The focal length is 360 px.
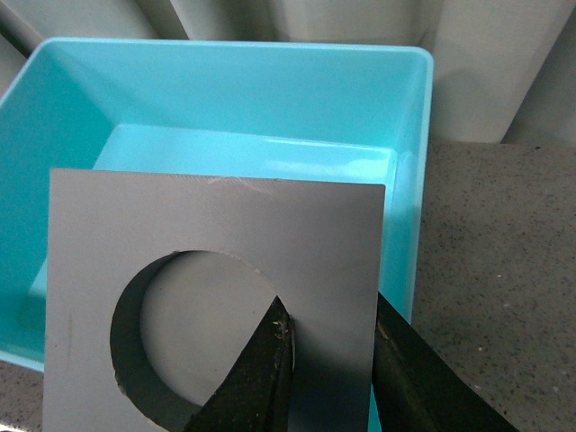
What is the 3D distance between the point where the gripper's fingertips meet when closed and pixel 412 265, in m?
0.088

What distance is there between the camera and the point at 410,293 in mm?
166

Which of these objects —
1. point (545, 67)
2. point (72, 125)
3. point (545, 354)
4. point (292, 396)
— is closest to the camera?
point (292, 396)

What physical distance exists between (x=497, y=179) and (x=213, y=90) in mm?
250

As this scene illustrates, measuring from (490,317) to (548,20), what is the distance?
190mm

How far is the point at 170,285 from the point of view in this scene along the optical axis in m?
0.103

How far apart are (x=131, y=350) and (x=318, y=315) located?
5.7 cm

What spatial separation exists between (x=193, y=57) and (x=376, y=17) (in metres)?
0.140

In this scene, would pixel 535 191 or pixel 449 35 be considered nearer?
pixel 449 35

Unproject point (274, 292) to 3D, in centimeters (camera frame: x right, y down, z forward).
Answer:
(-0.4, 1.9, 9.6)

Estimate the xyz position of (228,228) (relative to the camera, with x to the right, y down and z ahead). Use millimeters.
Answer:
(-15, 2, 88)

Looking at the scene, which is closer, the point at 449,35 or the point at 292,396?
the point at 292,396

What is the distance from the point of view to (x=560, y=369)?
23.0 centimetres

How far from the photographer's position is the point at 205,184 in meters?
0.089

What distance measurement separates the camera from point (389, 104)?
0.276m

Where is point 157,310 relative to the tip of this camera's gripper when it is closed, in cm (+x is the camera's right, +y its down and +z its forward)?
(-4.6, 0.4, 0.3)

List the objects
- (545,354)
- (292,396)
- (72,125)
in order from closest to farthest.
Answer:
(292,396), (545,354), (72,125)

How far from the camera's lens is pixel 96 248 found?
9.5 cm

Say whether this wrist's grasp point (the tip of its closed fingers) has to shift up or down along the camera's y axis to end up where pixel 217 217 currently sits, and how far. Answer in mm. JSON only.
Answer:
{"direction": "up", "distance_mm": 23}

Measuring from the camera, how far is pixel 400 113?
0.278 metres

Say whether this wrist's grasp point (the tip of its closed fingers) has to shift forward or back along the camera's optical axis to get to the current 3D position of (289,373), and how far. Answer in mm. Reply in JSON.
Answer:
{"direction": "back", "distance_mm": 17}

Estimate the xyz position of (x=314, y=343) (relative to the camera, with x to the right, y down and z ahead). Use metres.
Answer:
(0.006, 0.029, 0.085)

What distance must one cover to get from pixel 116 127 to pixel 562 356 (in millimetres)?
440

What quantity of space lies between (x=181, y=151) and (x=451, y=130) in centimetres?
25.4

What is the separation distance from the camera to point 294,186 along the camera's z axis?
8.4 centimetres

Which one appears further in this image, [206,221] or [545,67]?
[545,67]

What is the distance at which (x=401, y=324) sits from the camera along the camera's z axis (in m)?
0.082
